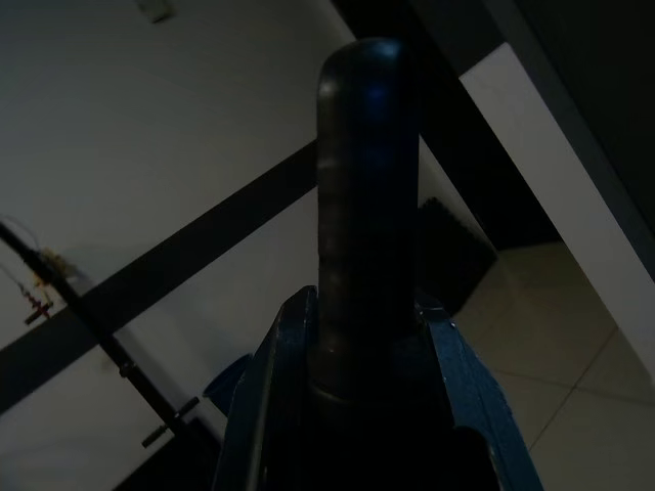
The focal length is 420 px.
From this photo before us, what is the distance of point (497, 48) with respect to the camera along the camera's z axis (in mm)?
754

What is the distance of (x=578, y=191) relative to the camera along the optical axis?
797mm

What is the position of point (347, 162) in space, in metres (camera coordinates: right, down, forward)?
(0.003, -0.013, 0.067)

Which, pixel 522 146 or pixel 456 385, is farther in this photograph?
pixel 522 146

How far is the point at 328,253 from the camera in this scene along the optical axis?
7.2cm

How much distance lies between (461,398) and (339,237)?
0.033 metres

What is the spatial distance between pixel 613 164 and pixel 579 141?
0.284ft

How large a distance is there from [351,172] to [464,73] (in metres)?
0.880

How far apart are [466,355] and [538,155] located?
86.1cm

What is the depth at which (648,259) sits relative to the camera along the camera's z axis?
797mm

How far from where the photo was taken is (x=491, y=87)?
0.806 m

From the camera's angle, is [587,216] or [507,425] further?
[587,216]

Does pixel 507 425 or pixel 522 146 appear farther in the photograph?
pixel 522 146

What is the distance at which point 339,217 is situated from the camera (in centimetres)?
6.9

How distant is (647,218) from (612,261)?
0.103 m

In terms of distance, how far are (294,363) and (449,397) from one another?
0.027m

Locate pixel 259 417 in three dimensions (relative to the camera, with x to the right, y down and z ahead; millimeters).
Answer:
(-11, 27, 64)

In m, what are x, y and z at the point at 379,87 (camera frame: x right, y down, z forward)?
(0.008, -0.025, 0.065)

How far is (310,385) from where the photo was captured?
0.074 meters

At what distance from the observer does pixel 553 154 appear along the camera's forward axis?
0.789 m

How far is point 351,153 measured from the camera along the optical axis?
6.7 centimetres
